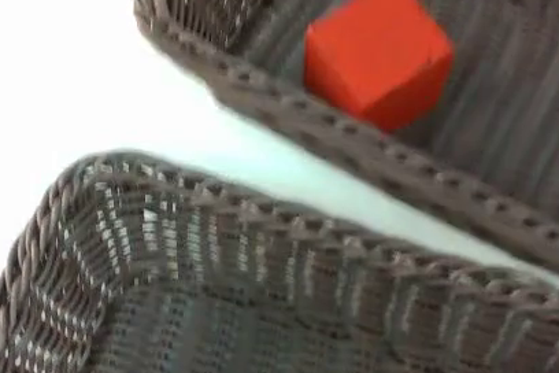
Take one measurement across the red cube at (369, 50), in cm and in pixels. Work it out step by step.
Actual span ≈ 6.8 cm
Edge pixels: (336, 8), (420, 115)
Apparent span = √((420 - 336)² + (115 - 8)²) = 136 px
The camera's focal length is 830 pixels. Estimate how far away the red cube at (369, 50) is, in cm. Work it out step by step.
Distance = focal length · actual span / apparent span = 830 · 6.8 / 136 = 41.5 cm
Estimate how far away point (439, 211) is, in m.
0.392
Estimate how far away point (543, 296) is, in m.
0.339
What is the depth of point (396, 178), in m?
0.359
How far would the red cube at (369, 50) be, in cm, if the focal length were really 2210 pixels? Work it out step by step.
Distance = focal length · actual span / apparent span = 2210 · 6.8 / 136 = 110.5 cm
